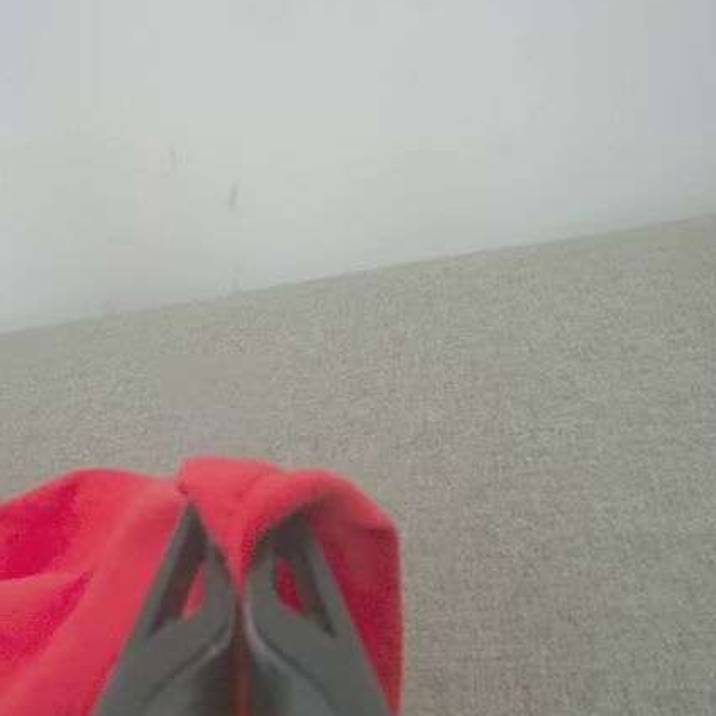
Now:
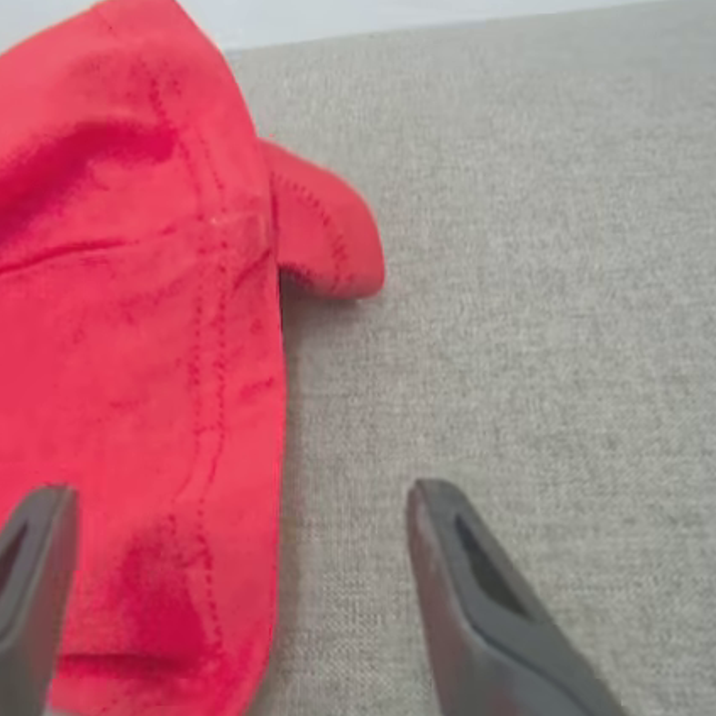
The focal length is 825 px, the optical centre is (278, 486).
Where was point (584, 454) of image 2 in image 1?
[695, 708]
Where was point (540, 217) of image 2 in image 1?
[629, 482]
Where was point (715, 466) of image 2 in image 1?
out of view
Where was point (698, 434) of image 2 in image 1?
out of view
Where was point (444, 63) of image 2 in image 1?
[521, 315]
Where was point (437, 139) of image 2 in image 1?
[530, 401]
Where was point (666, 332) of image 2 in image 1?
out of view
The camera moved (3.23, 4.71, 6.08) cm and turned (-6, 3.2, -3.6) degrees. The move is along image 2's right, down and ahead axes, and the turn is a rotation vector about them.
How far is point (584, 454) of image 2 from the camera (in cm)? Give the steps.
In image 1: (695, 708)
Lens distortion: small
With the camera's turn undone = (695, 708) rotated by (6, -3.2, 3.6) degrees = (619, 636)
Disparity in y = 636 − 454 = 182 px
Pixels from centre = 636 − 486 = 150 px
Depth = (focal length × move down − pixels from centre × move ahead) / disparity = (825 × 4.71 − 150 × 6.08) / 182 = (3885.75 − 912) / 182 = 2973.75 / 182 = 16.3 cm
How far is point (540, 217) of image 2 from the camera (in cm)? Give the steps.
In image 1: (629, 482)
Lens distortion: small
With the camera's turn undone = (629, 482) rotated by (6, -3.2, 3.6) degrees = (580, 417)
Disparity in y = 417 − 217 = 200 px
Pixels from centre = 417 − 486 = -69 px
Depth = (focal length × move down − pixels from centre × move ahead) / disparity = (825 × 4.71 − (-69) × 6.08) / 200 = (3885.75 − (-419.52)) / 200 = 4305.27 / 200 = 21.5 cm
